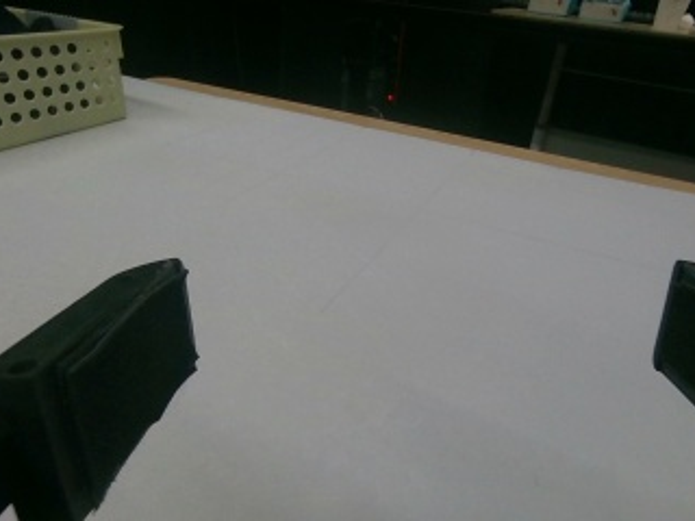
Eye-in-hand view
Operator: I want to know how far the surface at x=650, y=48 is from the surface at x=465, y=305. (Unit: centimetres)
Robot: Just about 115.0 cm.
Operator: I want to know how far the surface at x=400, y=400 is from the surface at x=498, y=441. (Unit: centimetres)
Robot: Just about 4.0 cm.
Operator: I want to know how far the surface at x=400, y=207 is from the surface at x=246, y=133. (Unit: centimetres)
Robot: Just about 20.1 cm.
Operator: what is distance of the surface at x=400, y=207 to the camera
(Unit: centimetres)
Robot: I'd say 33.6 cm.
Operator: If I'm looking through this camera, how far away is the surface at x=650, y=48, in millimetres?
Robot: The camera is 1042 mm from the surface at x=650, y=48.
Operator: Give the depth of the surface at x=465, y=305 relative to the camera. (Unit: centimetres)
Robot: About 24.3 cm.
